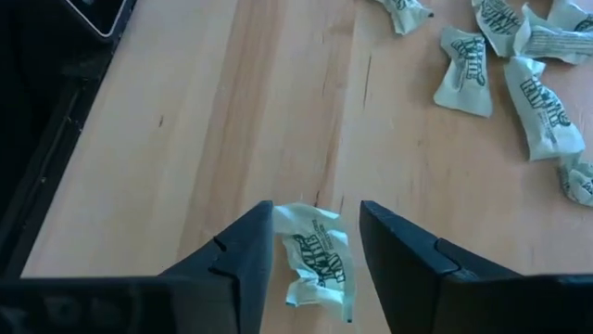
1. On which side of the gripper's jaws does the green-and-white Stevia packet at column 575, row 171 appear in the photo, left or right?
right
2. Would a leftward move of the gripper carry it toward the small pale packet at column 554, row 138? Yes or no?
no
